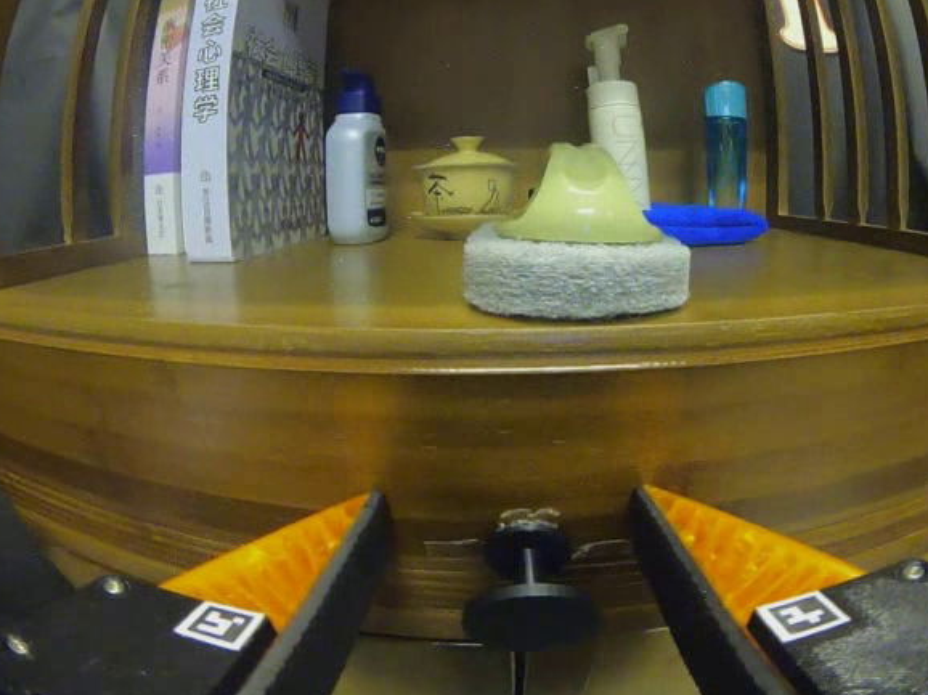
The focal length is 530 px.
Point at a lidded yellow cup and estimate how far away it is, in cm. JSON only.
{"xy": [466, 182], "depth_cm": 35.2}
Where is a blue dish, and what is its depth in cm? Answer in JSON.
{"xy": [705, 225], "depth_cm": 32.9}
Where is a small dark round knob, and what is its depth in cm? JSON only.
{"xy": [530, 599], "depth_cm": 10.0}
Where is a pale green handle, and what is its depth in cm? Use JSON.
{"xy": [578, 203], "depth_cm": 15.9}
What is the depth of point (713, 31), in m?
0.45
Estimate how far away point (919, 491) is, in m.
0.14
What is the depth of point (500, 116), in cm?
46.8
